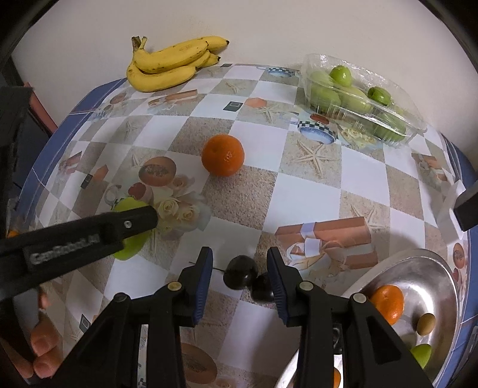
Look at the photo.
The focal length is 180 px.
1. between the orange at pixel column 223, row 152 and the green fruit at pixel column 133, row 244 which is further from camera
That's the orange.
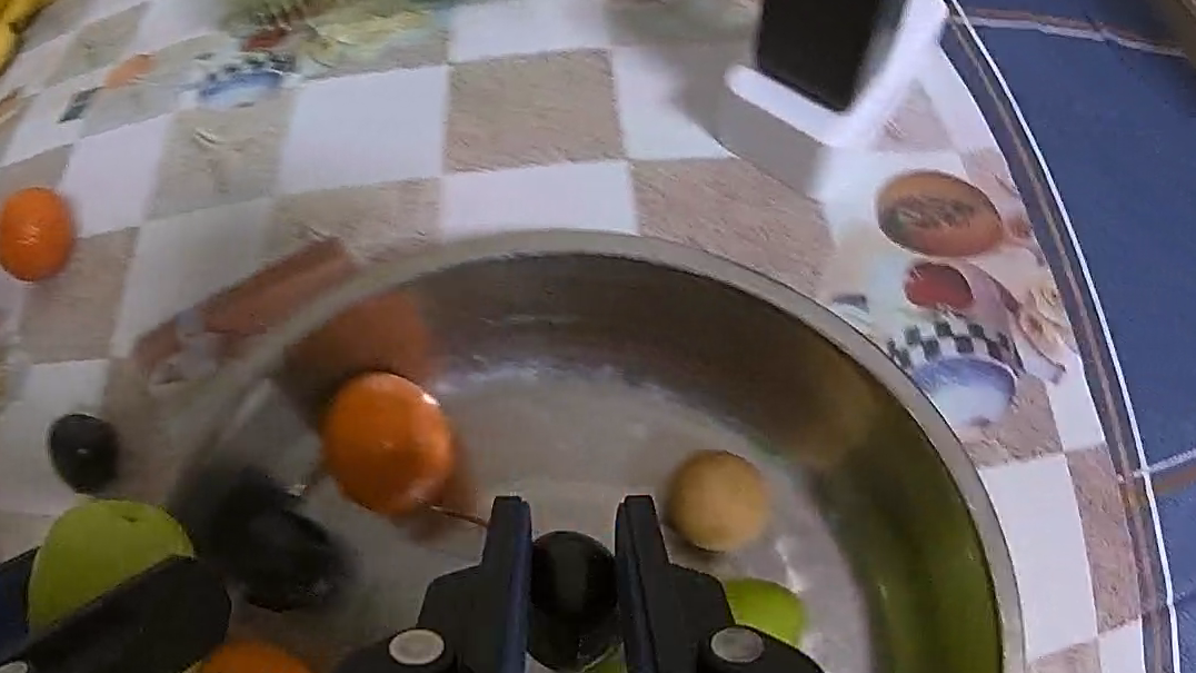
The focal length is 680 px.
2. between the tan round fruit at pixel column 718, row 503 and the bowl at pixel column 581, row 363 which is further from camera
That's the bowl.
